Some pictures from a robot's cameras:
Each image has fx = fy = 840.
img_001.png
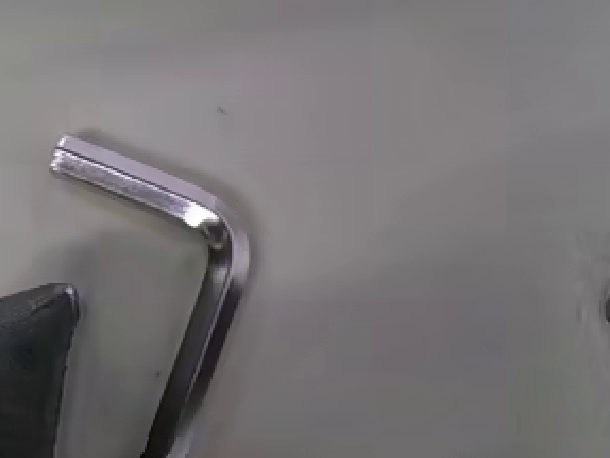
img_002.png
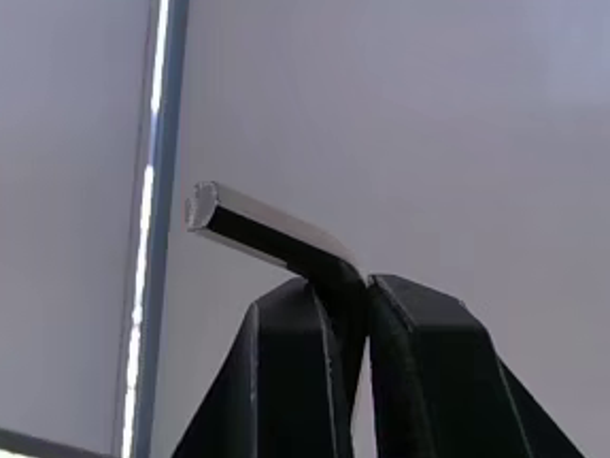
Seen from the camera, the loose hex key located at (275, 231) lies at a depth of 0.09 m.
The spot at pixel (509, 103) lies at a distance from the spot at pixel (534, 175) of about 0.06 m.
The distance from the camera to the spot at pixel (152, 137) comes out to 0.87 m.
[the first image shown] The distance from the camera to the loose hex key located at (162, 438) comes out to 0.10 m.
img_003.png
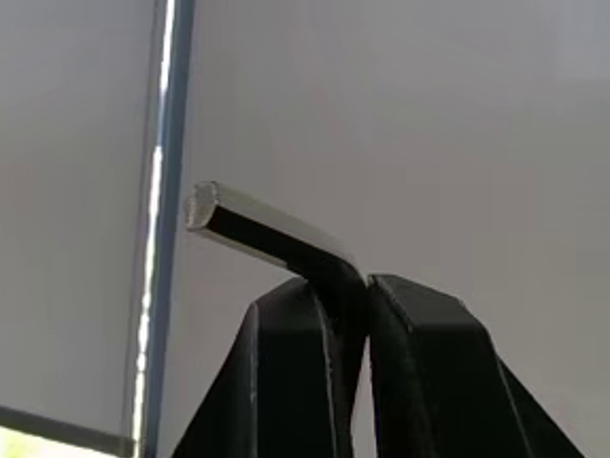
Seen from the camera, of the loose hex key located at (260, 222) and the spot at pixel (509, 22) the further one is the spot at pixel (509, 22).
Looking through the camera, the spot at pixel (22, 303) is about 0.94 m away.
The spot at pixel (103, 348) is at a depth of 0.90 m.
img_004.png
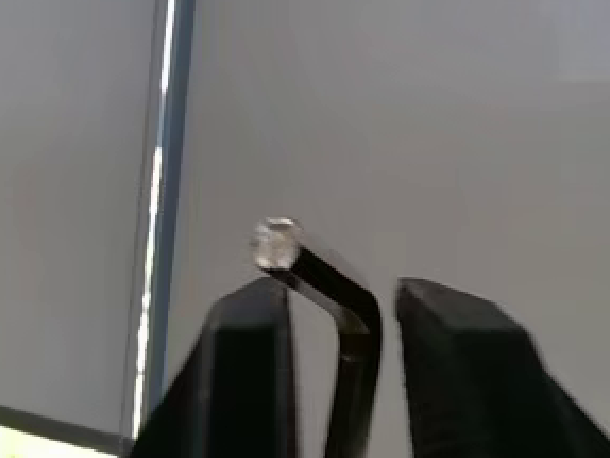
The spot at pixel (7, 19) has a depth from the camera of 0.94 m.
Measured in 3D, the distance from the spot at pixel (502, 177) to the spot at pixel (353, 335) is 0.61 m.
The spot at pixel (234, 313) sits 0.08 m from the camera.
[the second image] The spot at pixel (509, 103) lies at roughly 0.70 m from the camera.
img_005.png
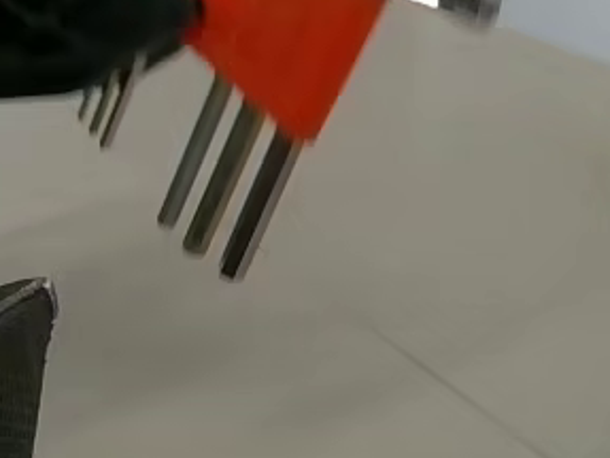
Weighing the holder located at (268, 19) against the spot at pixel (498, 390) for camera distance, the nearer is the holder located at (268, 19).
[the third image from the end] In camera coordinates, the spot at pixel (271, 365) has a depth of 0.08 m.
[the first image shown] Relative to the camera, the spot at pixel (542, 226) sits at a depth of 0.11 m.
